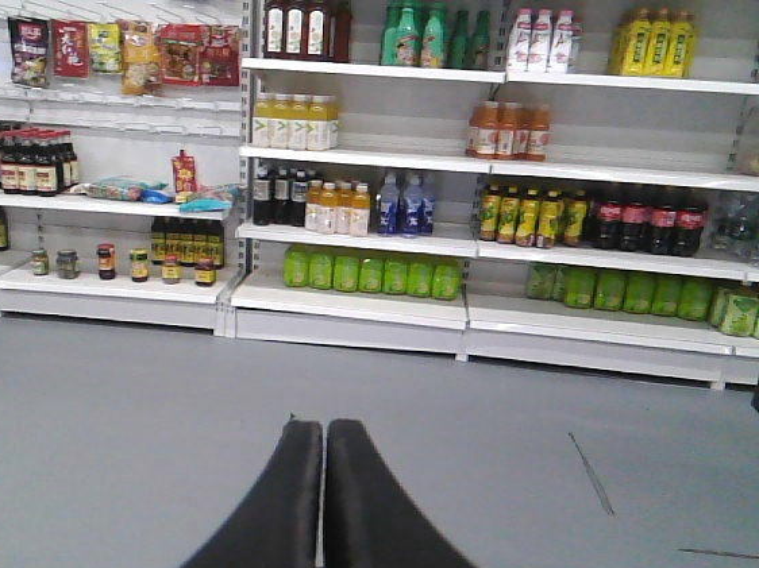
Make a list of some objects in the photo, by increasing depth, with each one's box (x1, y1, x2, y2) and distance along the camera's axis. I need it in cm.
1. yellow bottle: [643, 8, 673, 76], 213.2 cm
2. yellow bottle: [621, 8, 651, 76], 214.9 cm
3. yellow bottle: [662, 11, 696, 78], 216.2 cm
4. green bottle: [420, 3, 447, 69], 221.1 cm
5. green bottle: [380, 0, 402, 66], 226.2 cm
6. white metal shelf: [242, 58, 505, 84], 231.4 cm
7. white metal shelf: [477, 242, 750, 281], 233.9 cm
8. white metal shelf: [240, 146, 490, 174], 236.3 cm
9. green bottle: [447, 9, 469, 69], 237.8 cm
10. green bottle: [465, 11, 490, 70], 240.3 cm
11. white metal shelf: [236, 221, 475, 258], 248.6 cm
12. red snack bag: [159, 24, 203, 86], 256.5 cm
13. red snack bag: [200, 26, 240, 86], 256.6 cm
14. small glass jar: [97, 243, 116, 281], 261.4 cm
15. small glass jar: [55, 250, 80, 279], 261.7 cm
16. small glass jar: [130, 248, 150, 282], 262.3 cm
17. red snack bag: [53, 19, 89, 78], 263.1 cm
18. small glass jar: [161, 254, 182, 285], 263.1 cm
19. small glass jar: [194, 258, 216, 287], 263.2 cm
20. small glass jar: [31, 248, 50, 277], 268.6 cm

